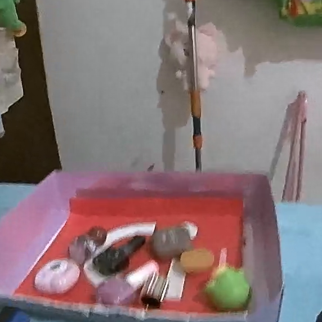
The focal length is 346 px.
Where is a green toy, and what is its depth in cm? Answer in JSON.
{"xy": [228, 290], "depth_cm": 31.9}
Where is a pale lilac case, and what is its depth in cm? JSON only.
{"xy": [57, 274], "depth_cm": 35.4}
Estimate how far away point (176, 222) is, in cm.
47.5
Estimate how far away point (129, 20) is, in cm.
118.4
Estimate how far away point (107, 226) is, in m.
0.482
